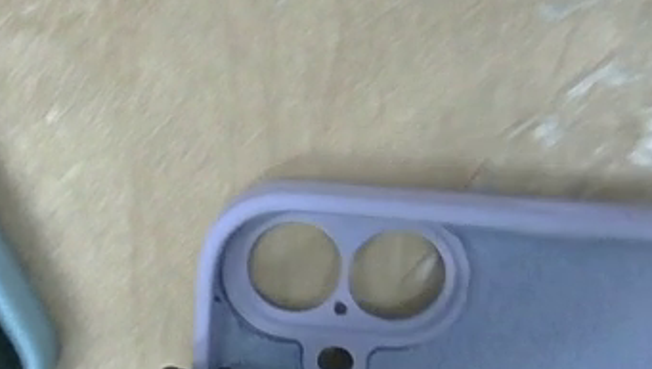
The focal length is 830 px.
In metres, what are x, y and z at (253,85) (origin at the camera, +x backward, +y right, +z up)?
(-0.142, -0.013, 0.016)

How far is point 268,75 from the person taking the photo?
14.1cm

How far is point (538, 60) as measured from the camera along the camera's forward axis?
0.141m

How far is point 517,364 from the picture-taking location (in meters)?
0.150

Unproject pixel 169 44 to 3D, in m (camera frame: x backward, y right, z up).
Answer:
(-0.140, -0.026, 0.023)

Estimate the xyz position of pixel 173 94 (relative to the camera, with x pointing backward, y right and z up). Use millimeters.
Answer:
(-142, -26, 15)

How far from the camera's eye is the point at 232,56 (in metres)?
0.140

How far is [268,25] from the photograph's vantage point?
0.139 m

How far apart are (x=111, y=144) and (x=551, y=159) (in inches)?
2.91

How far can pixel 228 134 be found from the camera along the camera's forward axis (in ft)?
0.471

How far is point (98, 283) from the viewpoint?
0.493 ft

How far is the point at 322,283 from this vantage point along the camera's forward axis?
0.483 ft

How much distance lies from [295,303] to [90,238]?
0.128 ft

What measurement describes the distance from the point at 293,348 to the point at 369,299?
0.016 m

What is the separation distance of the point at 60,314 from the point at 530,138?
8.9 centimetres

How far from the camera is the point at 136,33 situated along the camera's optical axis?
0.139 metres
